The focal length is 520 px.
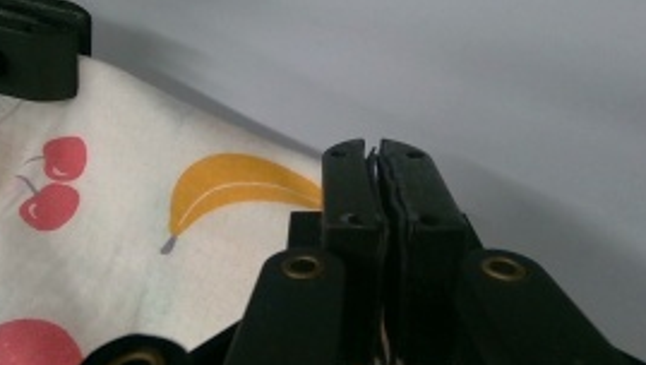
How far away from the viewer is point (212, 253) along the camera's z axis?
112 mm

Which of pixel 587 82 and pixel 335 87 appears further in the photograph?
pixel 335 87

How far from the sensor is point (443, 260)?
0.242ft

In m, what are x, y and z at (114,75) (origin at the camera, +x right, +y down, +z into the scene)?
(-0.067, -0.034, 0.165)

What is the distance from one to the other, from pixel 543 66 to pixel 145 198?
0.11 m

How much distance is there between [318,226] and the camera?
0.280 ft

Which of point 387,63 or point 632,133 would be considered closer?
point 632,133

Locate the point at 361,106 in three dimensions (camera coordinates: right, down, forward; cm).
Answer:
(1.1, -2.3, 15.5)

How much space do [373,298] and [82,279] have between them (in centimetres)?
7.4

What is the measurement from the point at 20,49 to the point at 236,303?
106 millimetres

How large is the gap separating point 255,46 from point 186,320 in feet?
0.36

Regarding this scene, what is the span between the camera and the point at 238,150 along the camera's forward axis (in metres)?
0.13

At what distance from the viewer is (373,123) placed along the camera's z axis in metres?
0.15

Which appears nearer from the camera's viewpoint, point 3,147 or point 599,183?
point 599,183

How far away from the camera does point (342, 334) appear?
0.199 ft

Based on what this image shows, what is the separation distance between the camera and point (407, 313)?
76 mm

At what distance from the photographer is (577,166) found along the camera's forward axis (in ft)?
0.41

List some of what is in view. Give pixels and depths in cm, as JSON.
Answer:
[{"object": "cloth", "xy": [135, 253], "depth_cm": 12.2}]
